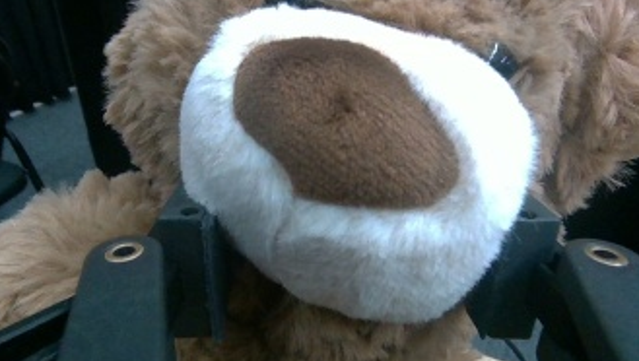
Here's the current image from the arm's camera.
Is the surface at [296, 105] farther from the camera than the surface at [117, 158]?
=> No
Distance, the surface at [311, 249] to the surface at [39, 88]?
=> 245.4 centimeters
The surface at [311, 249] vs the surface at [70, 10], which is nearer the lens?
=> The surface at [311, 249]
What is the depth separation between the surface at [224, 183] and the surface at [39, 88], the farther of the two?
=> 195.1 centimeters
